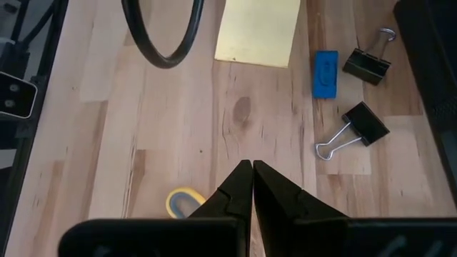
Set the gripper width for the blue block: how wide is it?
2.0 cm.
